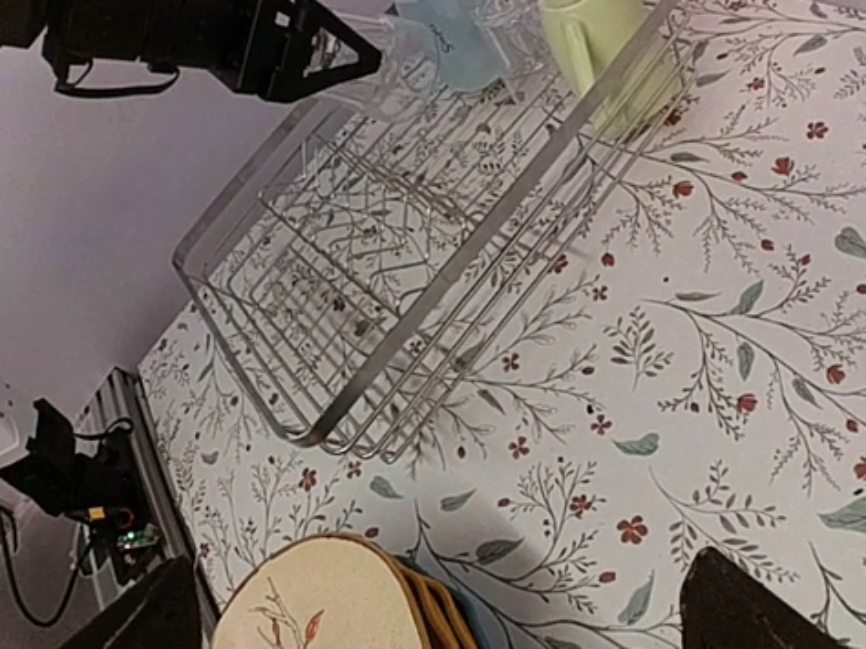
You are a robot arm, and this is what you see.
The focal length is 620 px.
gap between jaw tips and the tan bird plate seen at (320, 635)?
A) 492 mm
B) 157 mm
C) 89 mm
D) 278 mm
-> D
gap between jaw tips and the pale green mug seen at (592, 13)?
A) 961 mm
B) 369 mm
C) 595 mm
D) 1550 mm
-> B
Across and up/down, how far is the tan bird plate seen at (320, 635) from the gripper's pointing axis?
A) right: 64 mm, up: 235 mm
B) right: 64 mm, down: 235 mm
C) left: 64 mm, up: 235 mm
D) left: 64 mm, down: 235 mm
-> D
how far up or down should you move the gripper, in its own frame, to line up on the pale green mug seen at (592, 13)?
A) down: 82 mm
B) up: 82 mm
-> B
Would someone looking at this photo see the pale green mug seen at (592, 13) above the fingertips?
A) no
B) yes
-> B
